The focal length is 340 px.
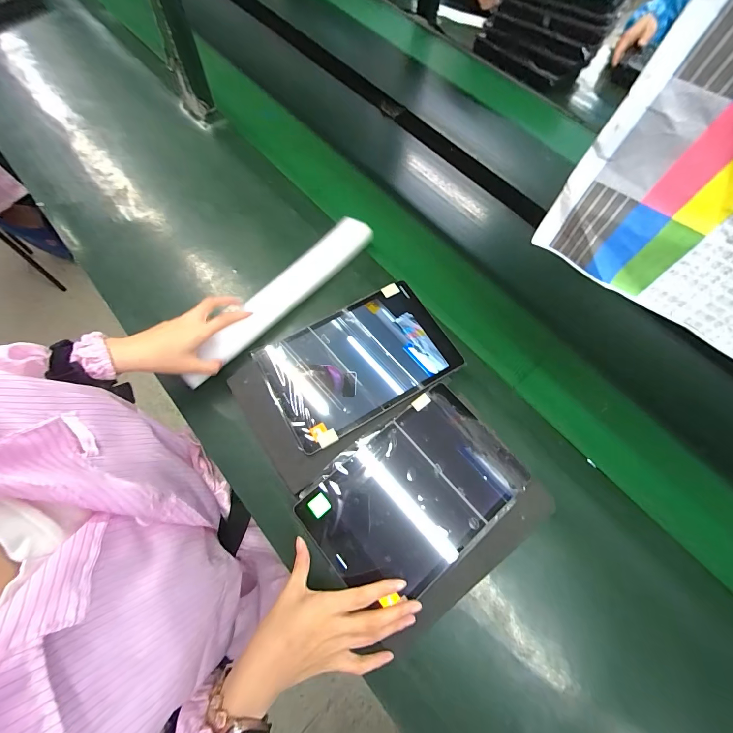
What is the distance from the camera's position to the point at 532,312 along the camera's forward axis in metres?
0.572

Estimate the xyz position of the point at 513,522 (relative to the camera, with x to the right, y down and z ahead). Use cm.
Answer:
(18.1, 19.3, 42.0)

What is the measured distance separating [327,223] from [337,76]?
44.9cm

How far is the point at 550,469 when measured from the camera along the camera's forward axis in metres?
0.466

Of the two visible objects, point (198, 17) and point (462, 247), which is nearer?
point (462, 247)

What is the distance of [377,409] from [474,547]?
0.203m

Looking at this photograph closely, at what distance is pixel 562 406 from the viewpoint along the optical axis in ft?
1.655

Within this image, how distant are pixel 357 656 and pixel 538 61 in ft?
3.933

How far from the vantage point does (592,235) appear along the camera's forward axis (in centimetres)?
26.4

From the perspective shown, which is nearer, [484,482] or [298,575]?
[298,575]

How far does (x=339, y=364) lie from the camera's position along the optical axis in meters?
0.481

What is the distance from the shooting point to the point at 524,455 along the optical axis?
18.68 inches

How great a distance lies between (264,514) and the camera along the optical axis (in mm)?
439

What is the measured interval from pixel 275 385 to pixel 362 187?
44.1 centimetres

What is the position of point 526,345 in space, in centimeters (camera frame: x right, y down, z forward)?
(25.7, -3.4, 54.6)

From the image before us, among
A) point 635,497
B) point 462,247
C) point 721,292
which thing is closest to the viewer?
point 721,292

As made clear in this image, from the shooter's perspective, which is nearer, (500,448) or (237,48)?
(500,448)

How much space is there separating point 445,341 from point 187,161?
22.87 inches

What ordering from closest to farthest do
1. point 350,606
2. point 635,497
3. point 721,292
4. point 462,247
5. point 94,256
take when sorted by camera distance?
point 721,292 → point 350,606 → point 635,497 → point 94,256 → point 462,247

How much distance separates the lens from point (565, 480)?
45.7 cm

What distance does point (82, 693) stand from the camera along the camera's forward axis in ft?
0.625

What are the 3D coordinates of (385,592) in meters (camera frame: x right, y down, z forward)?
(0.019, 0.229, 0.345)

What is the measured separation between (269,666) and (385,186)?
73.1 cm
